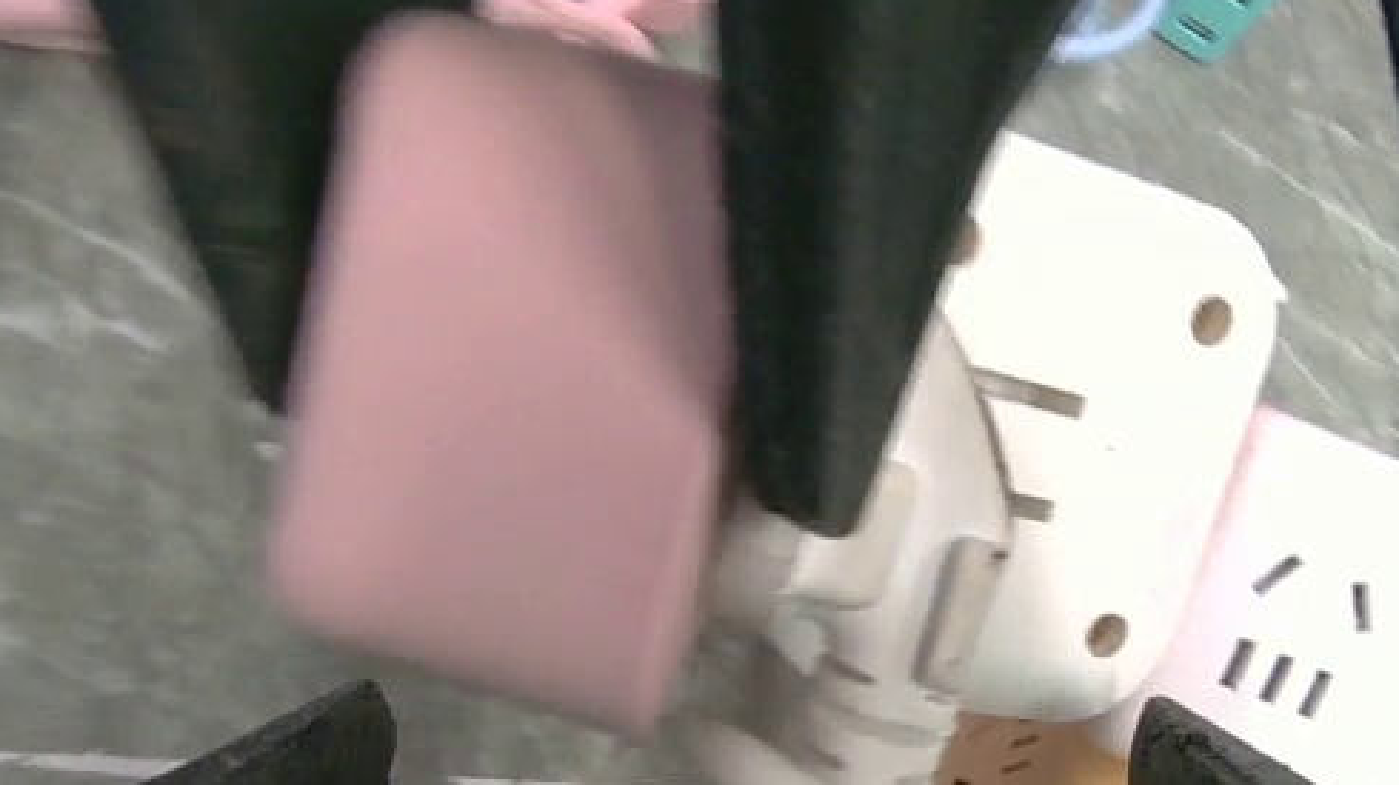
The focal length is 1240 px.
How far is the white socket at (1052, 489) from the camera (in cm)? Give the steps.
Actual size: about 6.4 cm
Edge pixels: (979, 711), (1154, 186)
Size in the image = sqrt((1154 - 979)^2 + (711 - 186)^2) = 553 px
Depth = focal length * actual size / size in the image = 1240 * 6.4 / 553 = 14.4 cm
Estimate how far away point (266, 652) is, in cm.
25.4
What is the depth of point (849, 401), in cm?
7.0
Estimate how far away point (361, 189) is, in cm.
7.1
